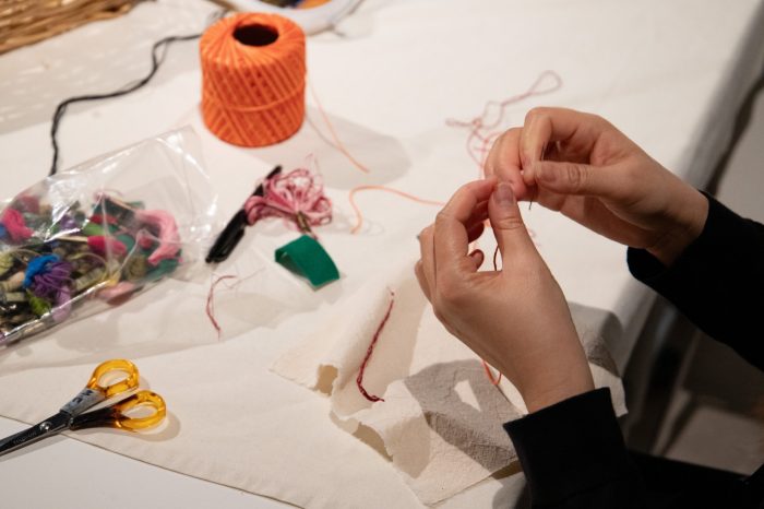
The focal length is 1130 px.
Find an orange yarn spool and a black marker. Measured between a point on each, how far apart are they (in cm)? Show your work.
Orange yarn spool: at (253, 79), depth ≈ 91.3 cm
Black marker: at (235, 228), depth ≈ 88.8 cm
Difference across the image ≈ 12.2 cm
Depth difference = 91.3 − 88.8 = 2.5 cm
Straight-line distance = √(difference across the image² + depth difference²) = √(12.2² + 2.5²) = 12.5 cm
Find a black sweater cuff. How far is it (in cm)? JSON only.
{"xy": [571, 447], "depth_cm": 70.3}
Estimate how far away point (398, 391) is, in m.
0.78
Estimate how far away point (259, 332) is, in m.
0.83
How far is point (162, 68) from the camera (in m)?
1.03
